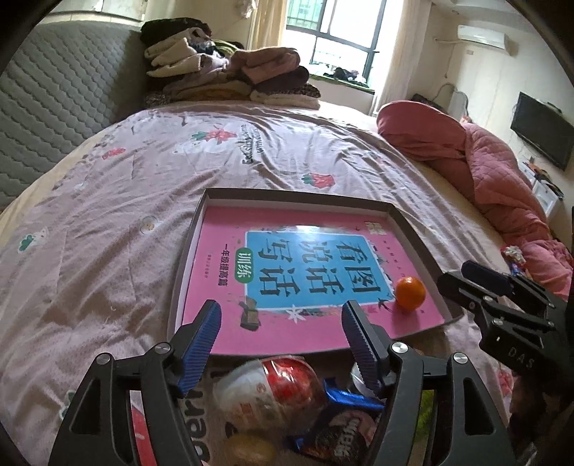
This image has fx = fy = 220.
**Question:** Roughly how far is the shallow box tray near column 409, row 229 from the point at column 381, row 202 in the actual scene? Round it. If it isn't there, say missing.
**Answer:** About 7 cm, straight-line.

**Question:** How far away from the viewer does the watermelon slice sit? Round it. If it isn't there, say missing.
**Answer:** missing

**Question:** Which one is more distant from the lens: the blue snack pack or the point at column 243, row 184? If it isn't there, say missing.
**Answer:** The point at column 243, row 184 is the farther one.

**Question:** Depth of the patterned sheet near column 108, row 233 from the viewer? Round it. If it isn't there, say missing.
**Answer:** That's 23 cm.

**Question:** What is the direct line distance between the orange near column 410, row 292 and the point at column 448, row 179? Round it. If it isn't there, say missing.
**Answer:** I get 72 cm.

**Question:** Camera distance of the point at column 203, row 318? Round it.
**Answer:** 10 cm, roughly.

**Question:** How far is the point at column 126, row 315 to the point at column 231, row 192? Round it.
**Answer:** approx 21 cm

